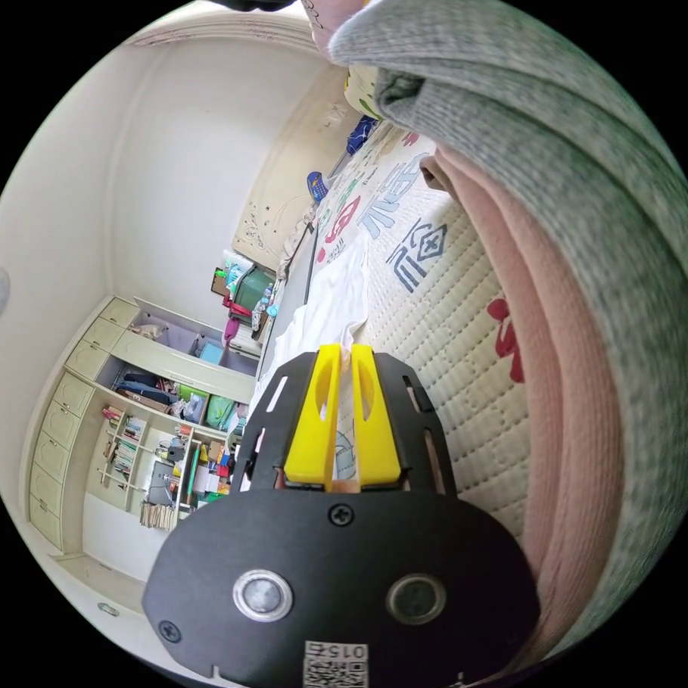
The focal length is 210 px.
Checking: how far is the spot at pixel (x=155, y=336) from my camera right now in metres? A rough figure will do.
2.5 m or so.
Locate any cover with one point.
(x=450, y=338)
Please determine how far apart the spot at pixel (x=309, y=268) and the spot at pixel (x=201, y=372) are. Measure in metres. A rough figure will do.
About 2.7 m, straight-line.
